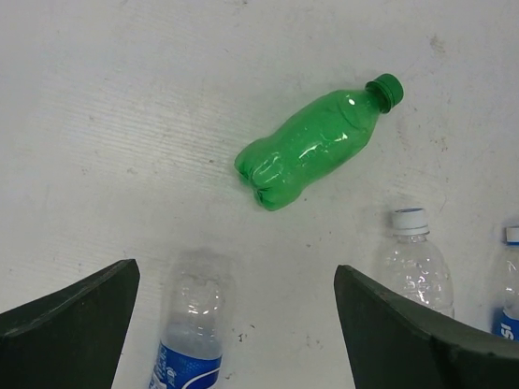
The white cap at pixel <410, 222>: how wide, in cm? Best guess: 2.9 centimetres.
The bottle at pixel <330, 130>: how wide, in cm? Best guess: 5.6 centimetres.
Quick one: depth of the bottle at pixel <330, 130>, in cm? Approximately 29.6 centimetres.
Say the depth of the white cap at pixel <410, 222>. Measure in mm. I'd estimate 342 millimetres.
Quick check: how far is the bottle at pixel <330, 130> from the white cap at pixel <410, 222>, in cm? Roughly 12.1 centimetres in a straight line.
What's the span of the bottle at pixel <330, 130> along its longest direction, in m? About 0.157 metres.
